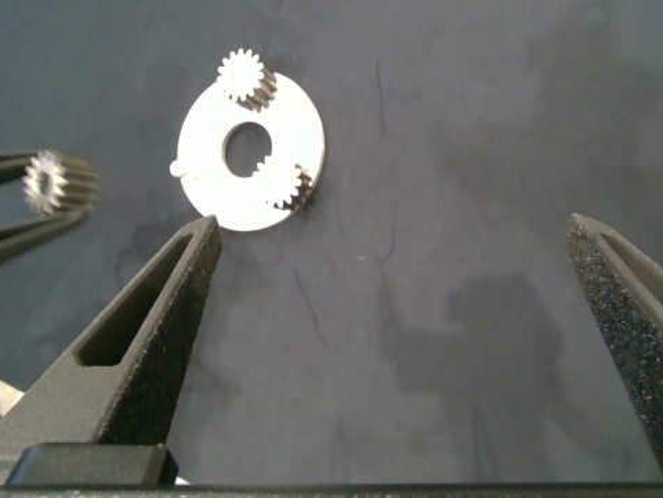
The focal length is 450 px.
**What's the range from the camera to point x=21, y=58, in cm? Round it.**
49 centimeters.

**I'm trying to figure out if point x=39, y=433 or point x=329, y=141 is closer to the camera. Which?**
Point x=39, y=433.

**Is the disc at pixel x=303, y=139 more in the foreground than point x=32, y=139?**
Yes.

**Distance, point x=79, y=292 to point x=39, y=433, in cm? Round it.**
43 centimeters.

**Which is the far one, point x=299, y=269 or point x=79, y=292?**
Point x=79, y=292.

